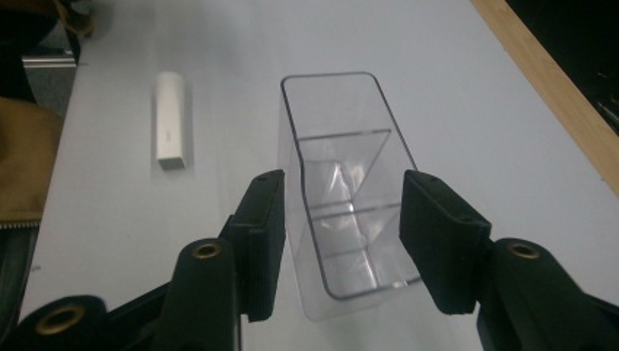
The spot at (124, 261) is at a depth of 8.7 inches.
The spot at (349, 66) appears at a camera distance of 14.2 inches.
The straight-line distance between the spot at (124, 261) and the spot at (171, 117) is 4.6 inches.
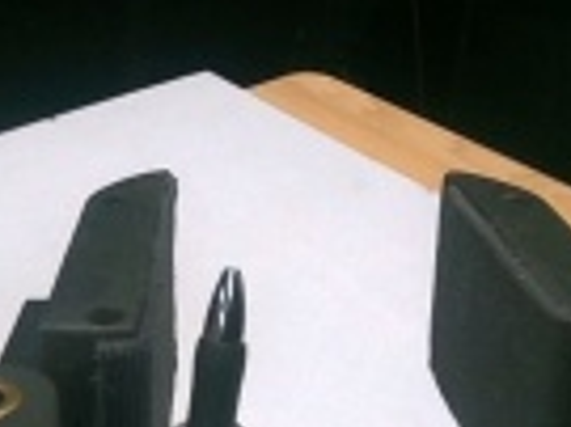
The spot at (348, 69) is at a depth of 61.5 inches.
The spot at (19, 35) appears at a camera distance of 42.7 inches.
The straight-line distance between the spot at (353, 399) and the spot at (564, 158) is 59.1 inches.
